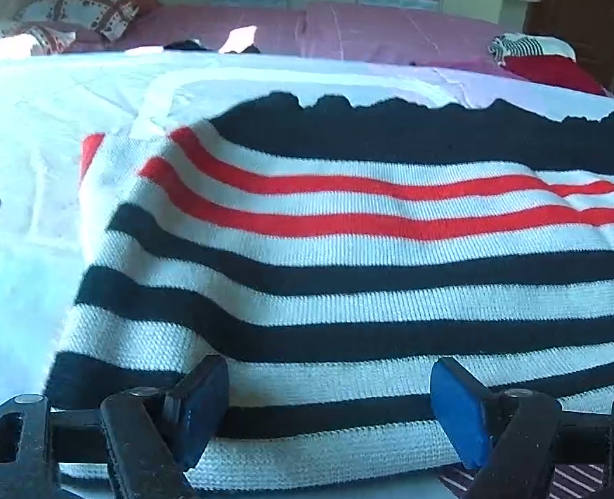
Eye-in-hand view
The image puts the sweater seen at (401, 263) at a depth of 20.9 centimetres.
Depth-wise, of the point at (544, 261) and the point at (133, 117), the nearer is the point at (544, 261).
The difference in camera distance, the point at (213, 20) minus the point at (352, 105), is 129.9 centimetres.
Looking through the camera, the point at (317, 327) is about 18.1 centimetres away.
The point at (213, 154) is at a depth of 25.6 centimetres.
